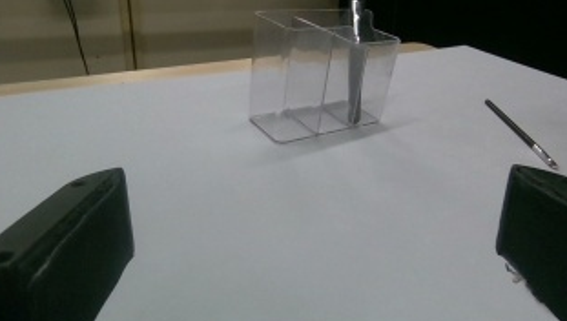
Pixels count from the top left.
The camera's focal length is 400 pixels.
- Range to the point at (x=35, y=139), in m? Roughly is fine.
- 0.32 m
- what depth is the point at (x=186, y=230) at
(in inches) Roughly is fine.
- 10 in
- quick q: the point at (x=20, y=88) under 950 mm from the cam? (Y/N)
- Y
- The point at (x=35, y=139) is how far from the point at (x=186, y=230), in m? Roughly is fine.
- 0.17 m
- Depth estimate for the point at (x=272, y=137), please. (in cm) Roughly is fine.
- 35 cm
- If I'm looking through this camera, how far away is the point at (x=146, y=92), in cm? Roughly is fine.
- 41 cm
